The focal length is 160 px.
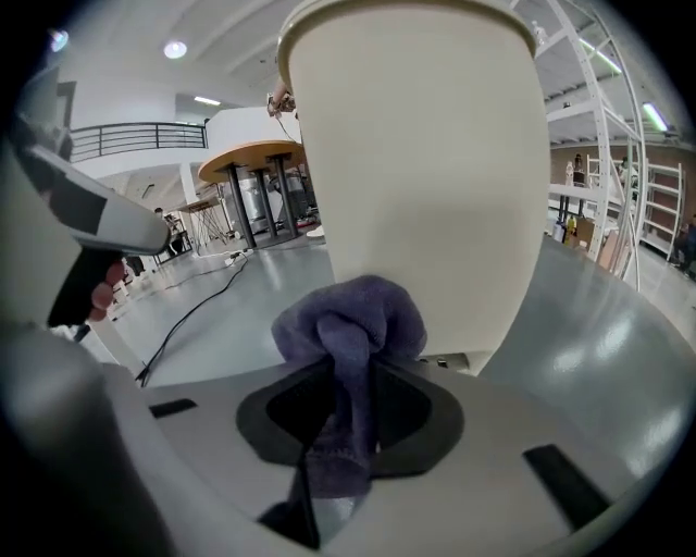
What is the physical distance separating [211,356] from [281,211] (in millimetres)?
1959

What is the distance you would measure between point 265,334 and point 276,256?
69.8cm

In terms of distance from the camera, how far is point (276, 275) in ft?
2.19

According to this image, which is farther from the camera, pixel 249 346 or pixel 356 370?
pixel 249 346

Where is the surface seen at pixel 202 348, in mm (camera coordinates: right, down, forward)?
(-370, 191, 311)

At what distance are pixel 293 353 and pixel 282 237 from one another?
158.6cm

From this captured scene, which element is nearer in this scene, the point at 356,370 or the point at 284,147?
the point at 356,370

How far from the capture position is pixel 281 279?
62.7 cm

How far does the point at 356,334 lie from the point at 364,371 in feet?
0.08

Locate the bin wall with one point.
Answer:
(419, 163)

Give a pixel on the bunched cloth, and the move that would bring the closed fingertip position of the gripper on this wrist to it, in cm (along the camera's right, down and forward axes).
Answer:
(350, 321), offset (0.8, -2.2, -0.6)

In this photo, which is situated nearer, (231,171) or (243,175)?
(231,171)

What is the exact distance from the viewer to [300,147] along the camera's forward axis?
105.4cm

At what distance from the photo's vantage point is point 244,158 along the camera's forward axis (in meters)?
0.94

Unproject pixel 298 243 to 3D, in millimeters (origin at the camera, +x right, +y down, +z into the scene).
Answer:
(-378, -222, 1182)

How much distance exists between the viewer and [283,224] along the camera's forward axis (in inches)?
81.34

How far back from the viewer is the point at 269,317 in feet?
1.35

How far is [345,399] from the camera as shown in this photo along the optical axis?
96 millimetres

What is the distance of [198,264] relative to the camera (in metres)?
1.24
